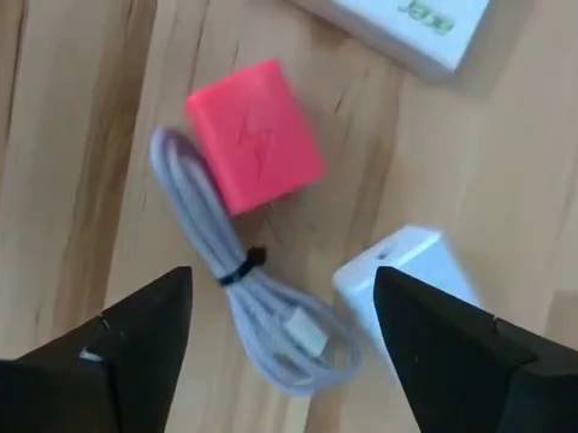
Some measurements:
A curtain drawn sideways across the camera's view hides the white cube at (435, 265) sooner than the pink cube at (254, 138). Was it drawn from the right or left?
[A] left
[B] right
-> B
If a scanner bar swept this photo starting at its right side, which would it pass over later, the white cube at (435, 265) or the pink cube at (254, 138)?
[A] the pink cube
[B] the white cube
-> A
